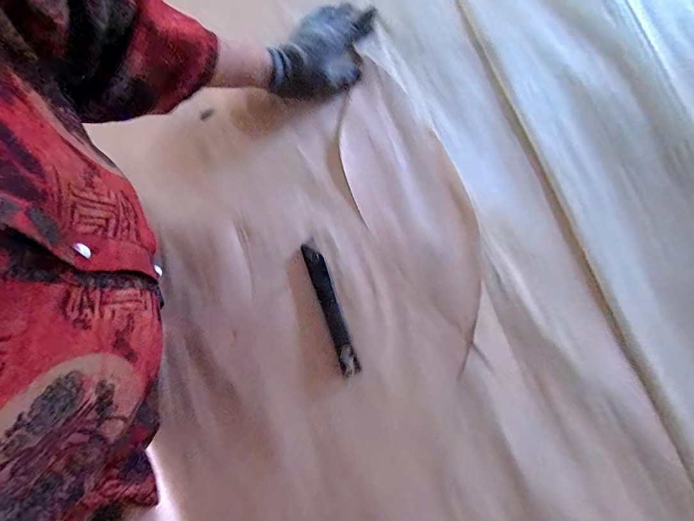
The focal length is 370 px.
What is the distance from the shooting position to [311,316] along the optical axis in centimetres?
43.3

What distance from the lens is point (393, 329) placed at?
1.400 ft

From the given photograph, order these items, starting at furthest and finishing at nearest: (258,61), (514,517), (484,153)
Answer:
(484,153), (258,61), (514,517)

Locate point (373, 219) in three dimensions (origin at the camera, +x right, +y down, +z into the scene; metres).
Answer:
(0.034, -0.051, 0.455)

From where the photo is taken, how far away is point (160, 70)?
0.356 meters

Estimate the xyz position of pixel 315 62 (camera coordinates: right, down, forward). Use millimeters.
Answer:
(-39, -245, 454)

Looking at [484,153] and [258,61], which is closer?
[258,61]

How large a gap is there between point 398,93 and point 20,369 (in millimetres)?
477

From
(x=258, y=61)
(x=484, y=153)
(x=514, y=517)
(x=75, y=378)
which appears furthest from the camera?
(x=484, y=153)

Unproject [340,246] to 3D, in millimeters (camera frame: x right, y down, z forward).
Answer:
(-8, -18, 448)

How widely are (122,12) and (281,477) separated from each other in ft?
1.577

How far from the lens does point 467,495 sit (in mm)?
391

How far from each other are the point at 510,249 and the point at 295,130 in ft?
1.005

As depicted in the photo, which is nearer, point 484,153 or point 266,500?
point 266,500

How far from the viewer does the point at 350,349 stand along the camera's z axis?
412 mm

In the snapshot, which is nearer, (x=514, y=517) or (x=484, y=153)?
(x=514, y=517)

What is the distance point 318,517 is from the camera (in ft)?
1.288

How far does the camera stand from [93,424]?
0.757ft

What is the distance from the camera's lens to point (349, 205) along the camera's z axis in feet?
1.497

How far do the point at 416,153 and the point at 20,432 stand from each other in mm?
445

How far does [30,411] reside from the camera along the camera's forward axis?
193 millimetres

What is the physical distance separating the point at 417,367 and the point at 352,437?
0.105m

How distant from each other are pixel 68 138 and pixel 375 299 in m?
0.319
